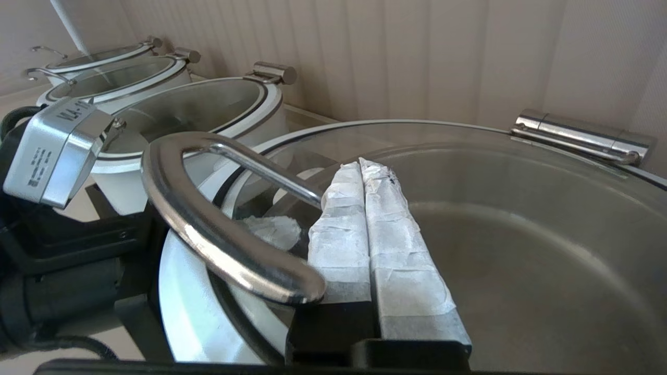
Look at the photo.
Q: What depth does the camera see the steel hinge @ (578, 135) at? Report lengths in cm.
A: 29.6 centimeters or so.
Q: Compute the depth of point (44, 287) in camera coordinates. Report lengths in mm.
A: Close to 175 millimeters.
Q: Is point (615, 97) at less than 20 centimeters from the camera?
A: No.
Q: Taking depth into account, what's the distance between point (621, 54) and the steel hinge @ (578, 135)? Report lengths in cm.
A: roughly 8.0 centimeters
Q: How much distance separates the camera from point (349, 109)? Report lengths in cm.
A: Point (349, 109) sits about 59.2 centimeters away.
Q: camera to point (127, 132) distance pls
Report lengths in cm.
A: Maybe 50.8 centimeters.
